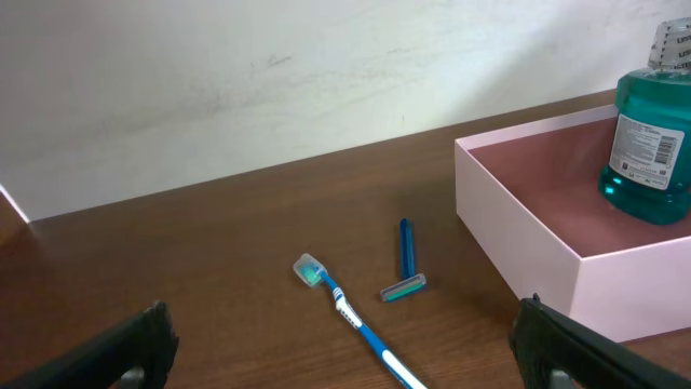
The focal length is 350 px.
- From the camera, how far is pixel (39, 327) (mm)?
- About 376 mm.
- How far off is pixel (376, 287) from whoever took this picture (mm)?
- About 333 mm.
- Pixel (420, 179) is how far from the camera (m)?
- About 0.489 m.
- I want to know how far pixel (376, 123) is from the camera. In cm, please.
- About 61.5 cm.
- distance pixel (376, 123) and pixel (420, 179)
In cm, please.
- About 17.1 cm.
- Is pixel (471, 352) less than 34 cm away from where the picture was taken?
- Yes.
